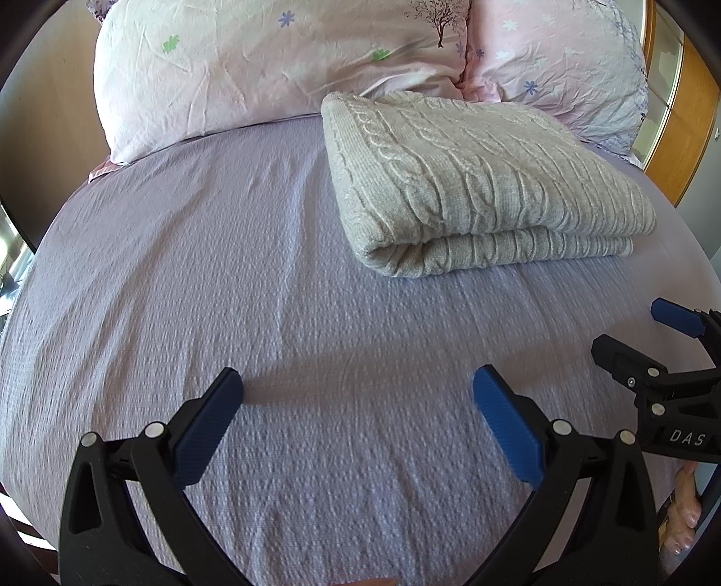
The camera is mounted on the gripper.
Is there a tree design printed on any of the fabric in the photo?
Yes, on a pillow.
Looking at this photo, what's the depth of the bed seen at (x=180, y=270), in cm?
15.1cm
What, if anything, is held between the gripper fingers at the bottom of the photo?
Nothing is held between those fingers, which are open.
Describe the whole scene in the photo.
A folded, pale grey cable-knit item lies on a bed covered with a greyish-purple sheet. Light-coloured pillows with small printed designs rest behind it. Black gripper fingers with blue pads reach in from the bottom, and part of another similar gripper and a hand show at the right edge.
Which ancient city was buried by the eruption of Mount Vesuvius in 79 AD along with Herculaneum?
Pompeii was buried along with Herculaneum by that eruption.
